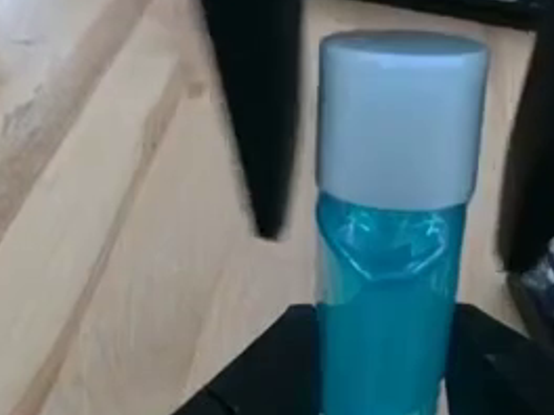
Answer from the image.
1. distance from camera to the blue bottle near (x=378, y=317) in millimetres?
89
2. Depth of the point at (x=391, y=263) from the viewer in millimetres?
86
3. I'd like to know the distance between the blue bottle near (x=378, y=317) and the point at (x=410, y=395). Answer in millimetres.
14
4. Find the depth of the point at (x=460, y=93). Answer in millimetres.
79
5. Please give distance of the point at (x=460, y=93) from the point at (x=391, y=263). Answer in millimetres.
23
6. Between the point at (x=227, y=405) and the point at (x=443, y=61), how far is it in millimetres?
45
7. Camera distance of the point at (x=227, y=405) in millimetres?
70
